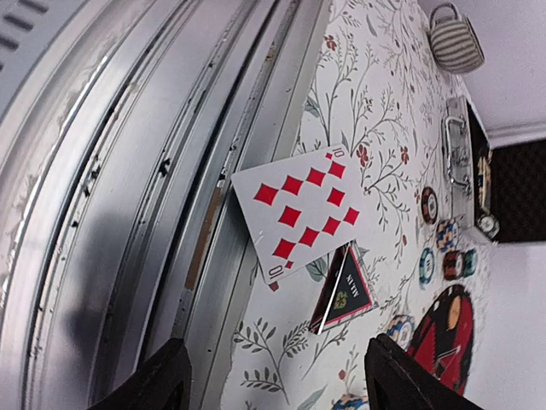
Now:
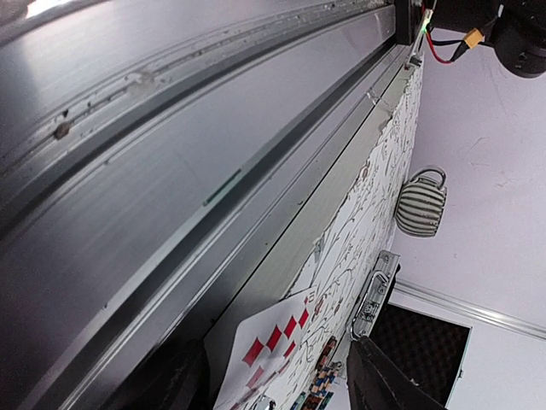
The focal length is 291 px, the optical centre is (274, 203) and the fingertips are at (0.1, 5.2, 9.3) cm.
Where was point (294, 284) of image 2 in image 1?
[300, 137]
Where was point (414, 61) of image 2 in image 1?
out of view
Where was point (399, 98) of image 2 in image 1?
out of view
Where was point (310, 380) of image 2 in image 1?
[431, 235]
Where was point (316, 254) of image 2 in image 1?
[312, 111]
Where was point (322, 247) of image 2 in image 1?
[316, 105]
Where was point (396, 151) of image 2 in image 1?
[378, 14]
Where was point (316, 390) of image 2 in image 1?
[443, 244]
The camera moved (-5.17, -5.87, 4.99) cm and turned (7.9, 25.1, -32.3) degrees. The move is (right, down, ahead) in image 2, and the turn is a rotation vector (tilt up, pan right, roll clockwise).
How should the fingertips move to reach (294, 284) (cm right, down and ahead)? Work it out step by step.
Same point in image 1: (300, 137)
Lens distortion: small
Corrected for the turn = (300, 137) rotated by (-7.9, -25.1, 32.3) degrees = (197, 164)
Shift in y = 164 - 284 = -120 px
Pixels from centre = 164 - 203 = -39 px
Depth = (focal length · move down - pixels from centre · move ahead) / shift = (291 · (-5.87) - (-39) · 4.99) / (-120) = (-1708.17 - (-194.61)) / (-120) = -1513.56 / (-120) = 12.6 cm
Right of the camera = (x - centre x) · depth / focal length = (294 - 274) · 12.6 / 291 = 0.9 cm
Down from the camera = (y - centre y) · depth / focal length = (284 - 203) · 12.6 / 291 = 3.5 cm
Offset = (right, down, depth) - fingertips = (0.9, 3.5, 12.6) - (0.1, 5.2, 9.3) = (0.8, -1.7, 3.3) cm
Would the fingertips close on that exact spot? no
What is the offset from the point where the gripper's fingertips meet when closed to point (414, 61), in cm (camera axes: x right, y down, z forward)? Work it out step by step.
Same point in image 1: out of view, so can't triangulate
Depth ≈ 17.5 cm
Right of the camera ≈ 10.0 cm
Down from the camera ≈ -10.2 cm
Offset = (right, down, depth) - fingertips = (10.0, -10.2, 17.5) - (0.1, 5.2, 9.3) = (9.9, -15.4, 8.2) cm
Would the fingertips close on that exact spot? no
